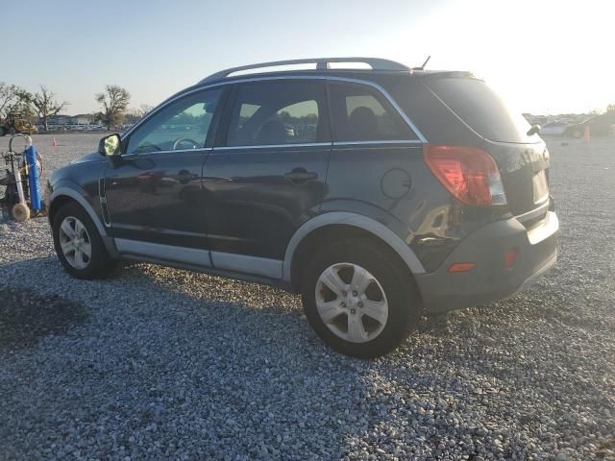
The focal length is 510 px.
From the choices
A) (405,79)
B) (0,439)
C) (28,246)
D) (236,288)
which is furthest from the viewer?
(28,246)

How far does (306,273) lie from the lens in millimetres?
3535

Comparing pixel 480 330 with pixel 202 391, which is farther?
pixel 480 330

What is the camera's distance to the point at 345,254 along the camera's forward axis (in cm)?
332

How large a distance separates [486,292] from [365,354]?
89cm

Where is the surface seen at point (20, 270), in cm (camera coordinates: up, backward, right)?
(-42, -547, -306)

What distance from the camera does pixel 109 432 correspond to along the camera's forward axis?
2658 millimetres

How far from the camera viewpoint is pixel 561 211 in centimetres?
857

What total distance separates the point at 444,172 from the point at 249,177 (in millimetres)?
1432

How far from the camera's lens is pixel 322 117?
353 centimetres

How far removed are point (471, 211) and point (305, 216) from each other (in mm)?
1080

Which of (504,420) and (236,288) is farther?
(236,288)

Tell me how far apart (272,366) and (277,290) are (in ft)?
4.78

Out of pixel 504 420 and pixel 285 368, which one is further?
pixel 285 368

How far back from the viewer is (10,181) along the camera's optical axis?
8.01 meters

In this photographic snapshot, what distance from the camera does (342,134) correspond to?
3.40 meters

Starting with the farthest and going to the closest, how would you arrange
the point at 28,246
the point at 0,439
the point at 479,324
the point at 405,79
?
the point at 28,246
the point at 479,324
the point at 405,79
the point at 0,439

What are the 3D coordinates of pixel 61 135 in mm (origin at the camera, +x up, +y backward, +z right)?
(9589, -52031, -24969)

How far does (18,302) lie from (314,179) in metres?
2.98

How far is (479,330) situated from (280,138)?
204cm

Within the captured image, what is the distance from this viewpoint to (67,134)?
55625mm

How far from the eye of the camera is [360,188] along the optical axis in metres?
3.20

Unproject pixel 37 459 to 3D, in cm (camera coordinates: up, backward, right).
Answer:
(-110, -246, -129)
